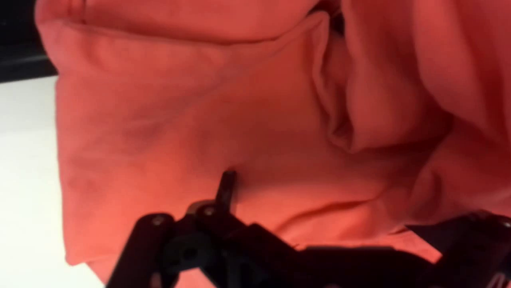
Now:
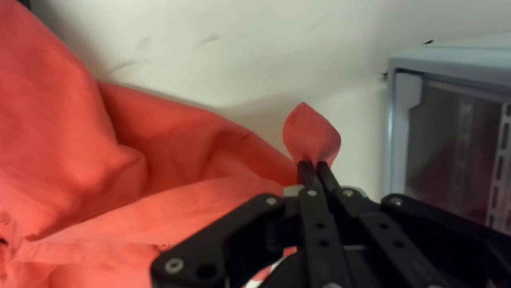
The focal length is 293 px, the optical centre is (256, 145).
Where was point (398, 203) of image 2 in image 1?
on the gripper
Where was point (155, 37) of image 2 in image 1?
out of view
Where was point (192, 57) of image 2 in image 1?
out of view
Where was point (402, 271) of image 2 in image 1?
on the gripper
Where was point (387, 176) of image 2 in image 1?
out of view
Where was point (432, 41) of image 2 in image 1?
out of view
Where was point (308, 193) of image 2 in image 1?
on the gripper
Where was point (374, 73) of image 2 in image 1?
out of view
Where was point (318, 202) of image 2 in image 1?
on the gripper
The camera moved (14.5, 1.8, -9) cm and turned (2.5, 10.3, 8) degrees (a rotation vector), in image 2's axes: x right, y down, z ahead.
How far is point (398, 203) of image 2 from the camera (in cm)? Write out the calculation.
Same point in image 1: it moves with the camera, so can't triangulate
Depth: about 11.7 cm
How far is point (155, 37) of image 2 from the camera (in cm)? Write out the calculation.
Same point in image 1: out of view, so can't triangulate
Depth: about 22.1 cm
